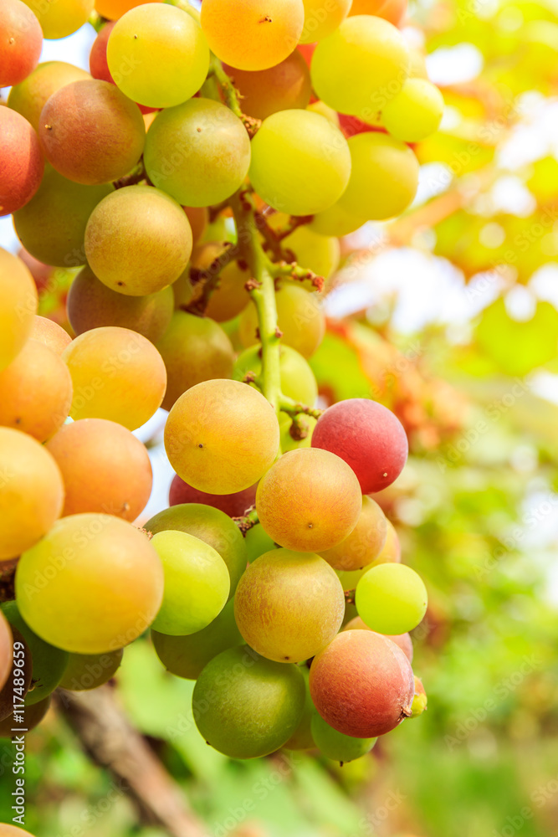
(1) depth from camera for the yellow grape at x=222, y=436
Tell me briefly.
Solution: The yellow grape at x=222, y=436 sits about 164 millimetres away.
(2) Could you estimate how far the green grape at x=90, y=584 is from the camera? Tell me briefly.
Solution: 135 millimetres.
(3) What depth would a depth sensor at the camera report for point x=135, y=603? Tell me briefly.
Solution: It's about 137 millimetres away.
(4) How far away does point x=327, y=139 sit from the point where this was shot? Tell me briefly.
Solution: That's 195 millimetres.
